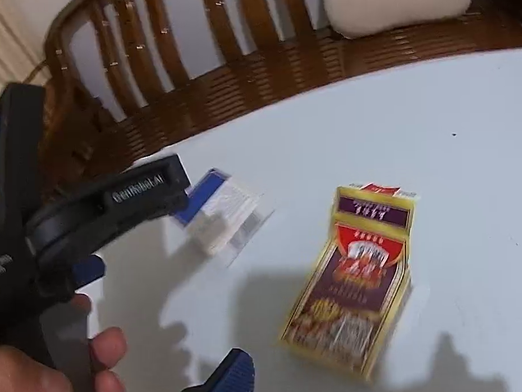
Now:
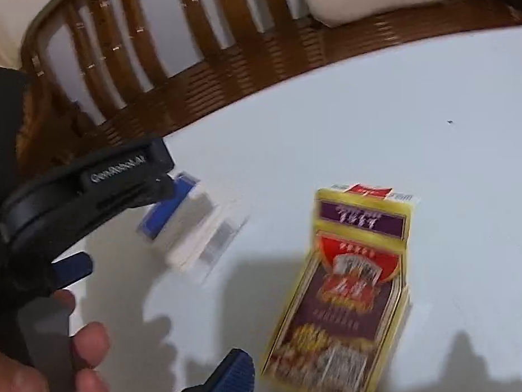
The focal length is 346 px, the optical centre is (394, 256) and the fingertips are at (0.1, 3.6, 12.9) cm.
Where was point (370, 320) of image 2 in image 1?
[376, 296]
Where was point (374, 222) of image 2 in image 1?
[383, 214]
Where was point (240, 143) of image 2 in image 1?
[266, 145]
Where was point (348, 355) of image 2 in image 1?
[357, 323]
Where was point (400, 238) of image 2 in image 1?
[404, 227]
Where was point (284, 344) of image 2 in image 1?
[303, 314]
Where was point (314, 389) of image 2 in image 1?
[326, 351]
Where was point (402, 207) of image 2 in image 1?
[407, 202]
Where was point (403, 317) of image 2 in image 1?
[404, 296]
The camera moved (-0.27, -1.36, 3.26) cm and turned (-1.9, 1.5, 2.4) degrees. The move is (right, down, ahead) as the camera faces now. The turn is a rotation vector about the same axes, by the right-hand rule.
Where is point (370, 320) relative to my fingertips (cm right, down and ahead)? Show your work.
Match in image 1: (376, 296)
Lens distortion: small
With the camera's turn undone = (376, 296) rotated by (1.9, -1.5, -2.4) degrees = (368, 285)
Disparity in y = 285 - 320 = -35 px
Pixels from centre = 285 - 256 = 29 px
Depth = (focal length · move down - pixels from centre · move ahead) / disparity = (346 · (-1.36) - 29 · 3.26) / (-35) = (-470.56 - 94.54) / (-35) = -565.1 / (-35) = 16.1 cm
Right of the camera = (x - centre x) · depth / focal length = (370 - 394) · 16.1 / 346 = -1.1 cm
Down from the camera = (y - centre y) · depth / focal length = (320 - 256) · 16.1 / 346 = 3.0 cm
From the fingertips = (right, down, depth) - fingertips = (-1.1, 3.0, 16.1) - (0.1, 3.6, 12.9) = (-1.2, -0.6, 3.2) cm
Between the fingers? no
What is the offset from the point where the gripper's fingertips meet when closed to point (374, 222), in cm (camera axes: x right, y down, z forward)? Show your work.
Match in image 1: (383, 214)
Lens distortion: small
With the camera's turn undone = (383, 214) rotated by (1.9, -1.5, -2.4) degrees = (372, 203)
Disparity in y = 203 - 222 = -19 px
Pixels from centre = 203 - 256 = -53 px
Depth = (focal length · move down - pixels from centre · move ahead) / disparity = (346 · (-1.36) - (-53) · 3.26) / (-19) = (-470.56 - (-172.78)) / (-19) = -297.78 / (-19) = 15.7 cm
Right of the camera = (x - centre x) · depth / focal length = (374 - 394) · 15.7 / 346 = -0.9 cm
Down from the camera = (y - centre y) · depth / focal length = (222 - 256) · 15.7 / 346 = -1.5 cm
From the fingertips = (right, down, depth) - fingertips = (-0.9, -1.5, 15.7) - (0.1, 3.6, 12.9) = (-1.0, -5.1, 2.8) cm
Between the fingers? no
